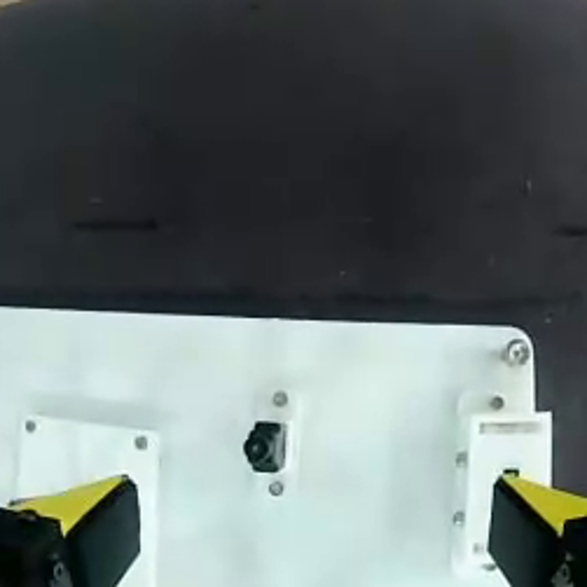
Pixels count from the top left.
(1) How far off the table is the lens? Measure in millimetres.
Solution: 184 millimeters
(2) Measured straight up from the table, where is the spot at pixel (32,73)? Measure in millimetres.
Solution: 0 millimeters
